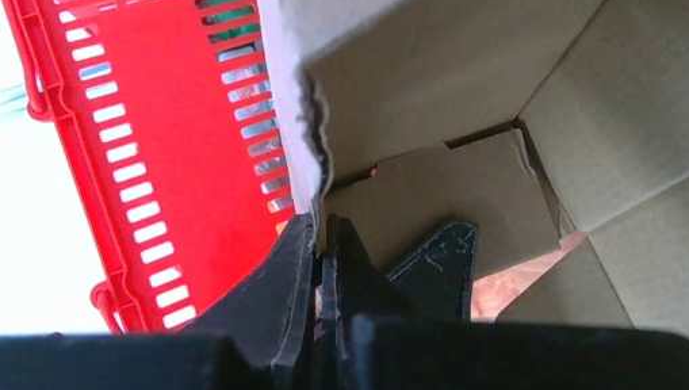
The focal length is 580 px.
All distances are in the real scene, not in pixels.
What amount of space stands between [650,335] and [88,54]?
0.46m

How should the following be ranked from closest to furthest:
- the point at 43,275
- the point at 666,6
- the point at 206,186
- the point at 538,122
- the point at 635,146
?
the point at 666,6 < the point at 635,146 < the point at 538,122 < the point at 206,186 < the point at 43,275

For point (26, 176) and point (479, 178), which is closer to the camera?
point (479, 178)

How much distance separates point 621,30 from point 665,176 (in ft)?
0.14

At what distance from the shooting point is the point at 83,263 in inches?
31.00

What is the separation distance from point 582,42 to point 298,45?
0.11 m

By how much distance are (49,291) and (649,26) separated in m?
0.81

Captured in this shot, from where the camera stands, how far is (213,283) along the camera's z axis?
423 millimetres

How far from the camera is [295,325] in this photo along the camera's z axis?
8.1 cm

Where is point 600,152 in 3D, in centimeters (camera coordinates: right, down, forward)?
(8.2, -1.4, 18.9)

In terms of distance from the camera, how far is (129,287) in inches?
15.87

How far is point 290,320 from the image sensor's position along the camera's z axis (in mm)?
83

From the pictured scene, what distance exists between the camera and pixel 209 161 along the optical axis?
0.43m

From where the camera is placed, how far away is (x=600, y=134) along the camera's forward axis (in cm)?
18.6

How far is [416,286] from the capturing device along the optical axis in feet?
0.69

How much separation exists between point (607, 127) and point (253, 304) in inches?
5.41

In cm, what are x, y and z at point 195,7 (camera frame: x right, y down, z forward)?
(-11.6, -14.5, 43.8)

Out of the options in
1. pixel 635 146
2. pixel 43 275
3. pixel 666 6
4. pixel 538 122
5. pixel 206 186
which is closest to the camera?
pixel 666 6

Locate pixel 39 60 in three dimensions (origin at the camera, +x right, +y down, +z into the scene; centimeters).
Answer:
(-22.1, -9.7, 40.5)

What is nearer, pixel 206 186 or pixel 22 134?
pixel 206 186

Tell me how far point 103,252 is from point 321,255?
0.33m

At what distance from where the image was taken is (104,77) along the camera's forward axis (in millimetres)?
416
